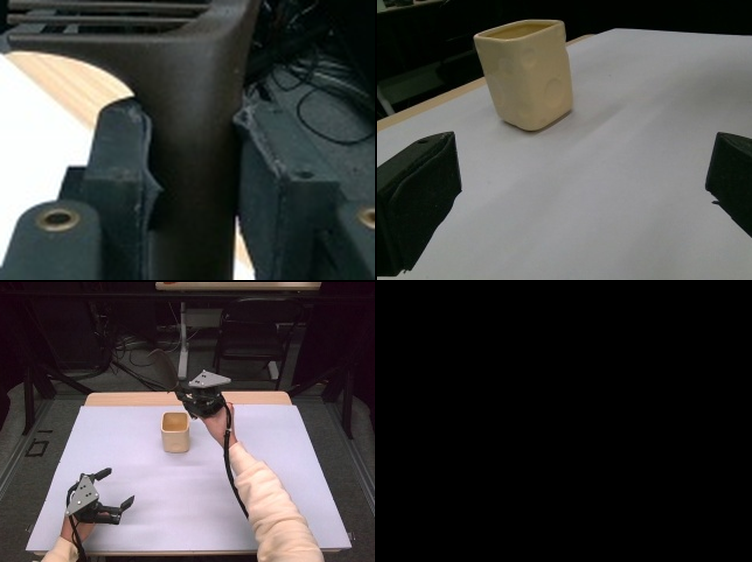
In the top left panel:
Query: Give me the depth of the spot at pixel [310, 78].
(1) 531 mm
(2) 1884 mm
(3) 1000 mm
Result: 2
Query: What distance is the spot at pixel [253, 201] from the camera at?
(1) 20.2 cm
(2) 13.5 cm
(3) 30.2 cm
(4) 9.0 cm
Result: 4
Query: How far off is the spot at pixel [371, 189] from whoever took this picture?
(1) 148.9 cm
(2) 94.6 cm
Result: 1
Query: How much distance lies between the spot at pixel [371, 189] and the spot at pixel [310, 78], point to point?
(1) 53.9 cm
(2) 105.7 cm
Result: 1
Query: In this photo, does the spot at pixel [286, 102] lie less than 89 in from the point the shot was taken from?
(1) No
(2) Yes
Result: 2
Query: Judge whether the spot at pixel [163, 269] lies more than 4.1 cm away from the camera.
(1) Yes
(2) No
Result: 1
